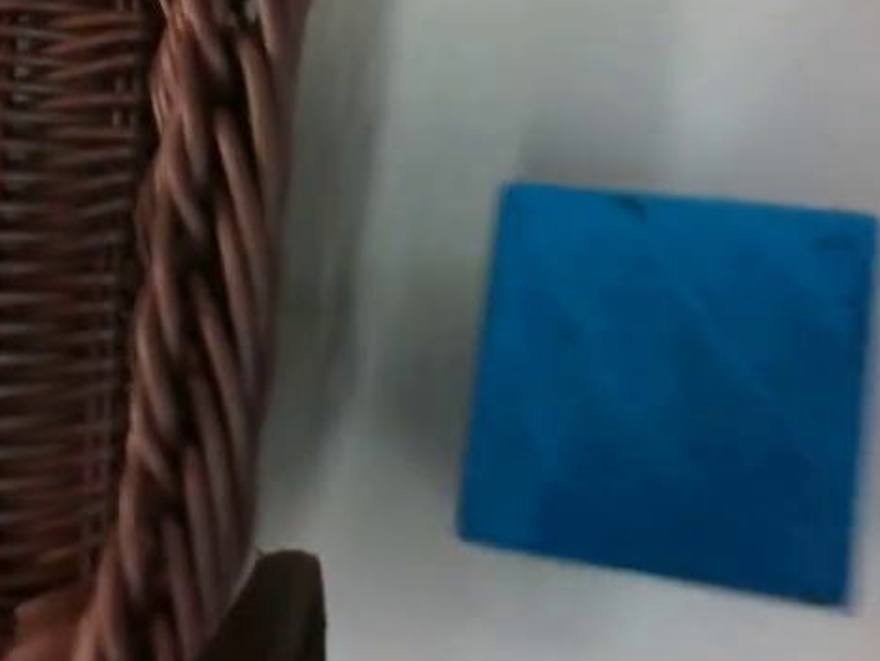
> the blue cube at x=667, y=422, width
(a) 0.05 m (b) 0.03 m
a
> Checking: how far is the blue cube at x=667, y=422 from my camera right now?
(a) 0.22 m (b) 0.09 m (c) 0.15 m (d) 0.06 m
c
